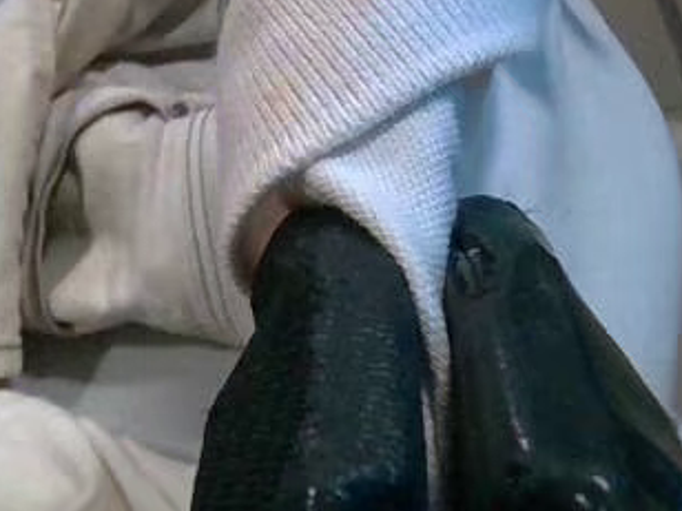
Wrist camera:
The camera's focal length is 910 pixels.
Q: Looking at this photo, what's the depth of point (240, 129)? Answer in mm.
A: 86mm
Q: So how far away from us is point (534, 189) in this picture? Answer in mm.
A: 121mm
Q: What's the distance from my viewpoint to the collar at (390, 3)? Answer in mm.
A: 81mm
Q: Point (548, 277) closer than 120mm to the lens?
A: yes
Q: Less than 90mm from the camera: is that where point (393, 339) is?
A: yes
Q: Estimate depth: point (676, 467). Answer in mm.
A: 66mm
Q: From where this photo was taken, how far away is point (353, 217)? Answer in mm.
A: 78mm
